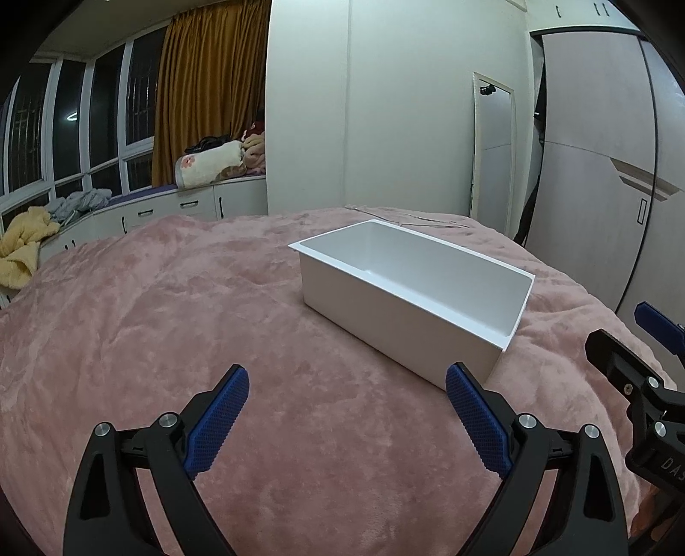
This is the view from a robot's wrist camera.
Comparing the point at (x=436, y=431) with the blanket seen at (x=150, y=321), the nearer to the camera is the point at (x=436, y=431).
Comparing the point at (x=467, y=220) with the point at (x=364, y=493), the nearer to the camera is the point at (x=364, y=493).
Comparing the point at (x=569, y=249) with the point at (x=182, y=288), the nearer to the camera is the point at (x=182, y=288).
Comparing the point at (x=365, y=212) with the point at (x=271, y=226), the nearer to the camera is the point at (x=271, y=226).
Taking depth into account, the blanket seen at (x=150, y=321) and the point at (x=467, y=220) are 0.858 metres apart.
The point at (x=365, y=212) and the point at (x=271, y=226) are 0.281 metres apart.
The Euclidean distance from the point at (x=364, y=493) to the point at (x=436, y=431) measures 0.091 metres.
